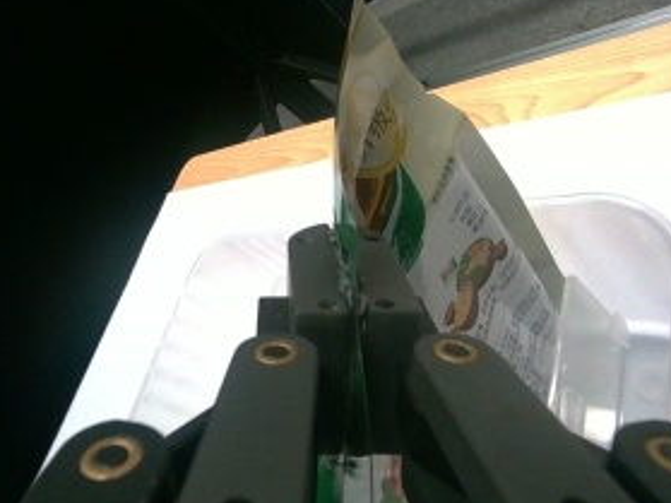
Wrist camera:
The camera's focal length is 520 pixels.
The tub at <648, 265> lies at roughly 16.4 centimeters from the camera.
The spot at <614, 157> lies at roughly 25.9 centimeters from the camera.
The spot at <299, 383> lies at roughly 6.5 centimeters from the camera.
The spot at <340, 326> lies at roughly 8.0 centimeters from the camera.
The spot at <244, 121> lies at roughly 145.4 centimeters from the camera.
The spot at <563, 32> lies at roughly 120.0 centimeters from the camera.
